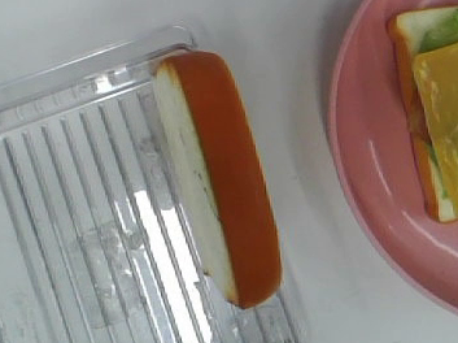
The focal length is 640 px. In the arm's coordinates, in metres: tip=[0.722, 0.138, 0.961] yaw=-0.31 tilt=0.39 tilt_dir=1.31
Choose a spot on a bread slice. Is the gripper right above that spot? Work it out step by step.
Bread slice: at (209, 139)
Going straight down, the gripper lands at: (210, 207)
Offset right in the image ≈ -0.001 m
Offset up in the image ≈ 0.022 m
Image right, in the arm's axes = (cos(yaw), sin(yaw)) = (cos(-0.31), sin(-0.31)) = (0.952, -0.305)
Image up, in the arm's axes = (-sin(yaw), cos(yaw)) = (0.305, 0.952)
Move = offset right · image right + offset up · image up = -0.001 · (0.952, -0.305) + 0.022 · (0.305, 0.952) = (0.006, 0.021) m
New position = tip + move = (0.722, 0.138) + (0.006, 0.021) = (0.728, 0.159) m
Distance to move = √(0.006² + 0.021²) = 0.022 m
Lined up (within 0.02 m)? 0.022 ≥ 0.02, so no
